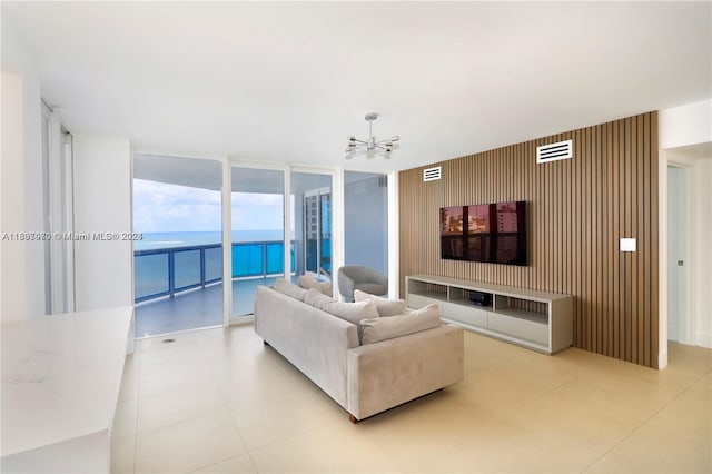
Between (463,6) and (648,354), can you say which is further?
(648,354)

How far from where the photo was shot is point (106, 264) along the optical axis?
4.11 m

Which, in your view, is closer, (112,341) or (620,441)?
(112,341)

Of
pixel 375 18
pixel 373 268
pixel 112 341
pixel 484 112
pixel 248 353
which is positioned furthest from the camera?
pixel 373 268

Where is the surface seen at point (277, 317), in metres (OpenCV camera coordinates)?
(-0.84, 0.87, 3.75)

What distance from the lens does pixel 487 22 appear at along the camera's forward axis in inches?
76.4

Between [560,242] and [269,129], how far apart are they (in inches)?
145

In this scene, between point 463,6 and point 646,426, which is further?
point 646,426

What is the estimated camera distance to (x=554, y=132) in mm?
4164

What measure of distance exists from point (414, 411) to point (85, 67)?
347cm

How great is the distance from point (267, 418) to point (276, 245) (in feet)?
11.4

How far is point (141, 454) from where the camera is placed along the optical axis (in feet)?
7.30

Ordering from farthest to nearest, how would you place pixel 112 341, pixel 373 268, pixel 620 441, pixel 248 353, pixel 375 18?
pixel 373 268 > pixel 248 353 > pixel 620 441 > pixel 375 18 > pixel 112 341

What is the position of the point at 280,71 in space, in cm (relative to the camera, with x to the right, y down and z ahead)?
(-54, -119, 252)

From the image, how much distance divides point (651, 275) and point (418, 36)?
3.31m

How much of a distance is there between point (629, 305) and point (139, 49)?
15.8 feet

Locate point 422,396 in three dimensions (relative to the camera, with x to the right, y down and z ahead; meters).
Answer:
(0.56, 1.34, 2.93)

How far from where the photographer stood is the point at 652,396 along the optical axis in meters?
2.91

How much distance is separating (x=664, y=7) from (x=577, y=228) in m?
2.66

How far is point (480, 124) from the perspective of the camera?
3777mm

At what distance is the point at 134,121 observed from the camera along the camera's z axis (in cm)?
358

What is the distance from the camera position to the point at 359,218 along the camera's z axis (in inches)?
268

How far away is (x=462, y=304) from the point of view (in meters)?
4.96
